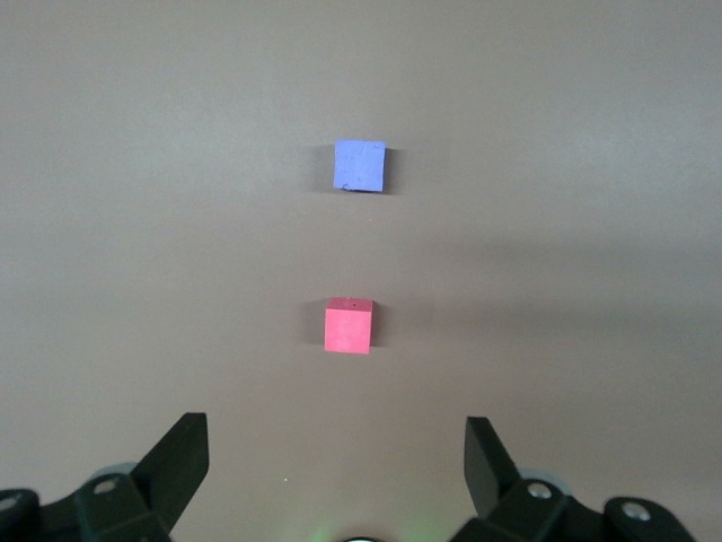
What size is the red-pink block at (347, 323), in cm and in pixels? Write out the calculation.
Actual size ≈ 7.5 cm
Endpoints: (346, 352), (349, 298)
Size in pixels = sqrt((349 - 346)^2 + (352 - 298)^2) = 54 px
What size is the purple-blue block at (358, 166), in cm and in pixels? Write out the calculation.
Actual size ≈ 6.0 cm
Endpoints: (358, 189), (360, 140)
Size in pixels = sqrt((360 - 358)^2 + (189 - 140)^2) = 49 px
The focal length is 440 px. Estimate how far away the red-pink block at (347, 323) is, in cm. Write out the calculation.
Depth = focal length * actual size / size in pixels = 440 * 7.5 / 54 = 61.1 cm
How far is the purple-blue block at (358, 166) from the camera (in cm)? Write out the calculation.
Depth = focal length * actual size / size in pixels = 440 * 6.0 / 49 = 53.9 cm
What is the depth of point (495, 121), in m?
0.57
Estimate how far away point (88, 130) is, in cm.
59.9
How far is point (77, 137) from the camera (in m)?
0.60
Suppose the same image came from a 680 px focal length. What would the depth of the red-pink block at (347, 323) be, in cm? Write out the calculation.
Depth = focal length * actual size / size in pixels = 680 * 7.5 / 54 = 94.4 cm
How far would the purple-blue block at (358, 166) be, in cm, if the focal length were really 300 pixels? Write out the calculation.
Depth = focal length * actual size / size in pixels = 300 * 6.0 / 49 = 36.7 cm
